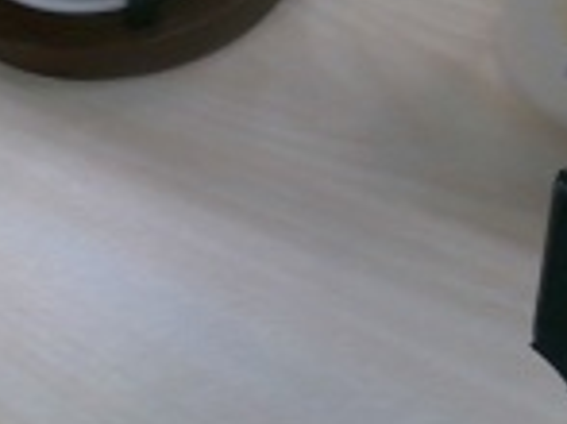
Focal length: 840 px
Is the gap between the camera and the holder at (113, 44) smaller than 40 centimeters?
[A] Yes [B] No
[A]
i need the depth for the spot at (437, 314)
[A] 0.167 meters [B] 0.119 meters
[A]
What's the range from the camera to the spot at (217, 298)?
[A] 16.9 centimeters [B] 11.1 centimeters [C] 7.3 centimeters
[A]
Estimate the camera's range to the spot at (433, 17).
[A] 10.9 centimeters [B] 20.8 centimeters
[B]
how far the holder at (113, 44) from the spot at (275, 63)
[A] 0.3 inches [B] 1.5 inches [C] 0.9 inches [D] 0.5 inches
[B]
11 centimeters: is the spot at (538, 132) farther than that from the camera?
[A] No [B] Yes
[B]
